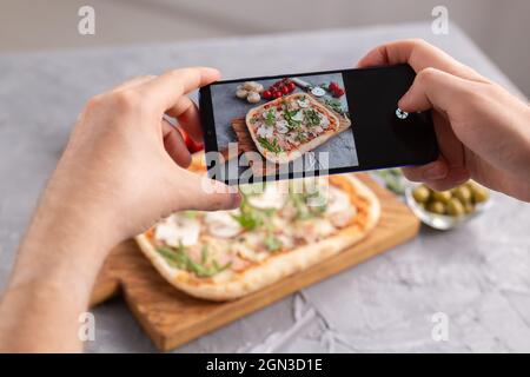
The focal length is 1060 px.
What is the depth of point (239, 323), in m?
0.82
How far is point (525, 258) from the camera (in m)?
0.87
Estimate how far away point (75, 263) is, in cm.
58.5
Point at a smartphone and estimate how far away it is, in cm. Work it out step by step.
Pixel: (312, 124)
Edges: (204, 131), (430, 119)
Apparent span = √((430 − 204)² + (131 − 119)²) = 226 px
Physical span ≈ 15.2 cm
Distance = focal length × physical span ÷ apparent span = 1060 × 15.2 ÷ 226 = 71.3 cm
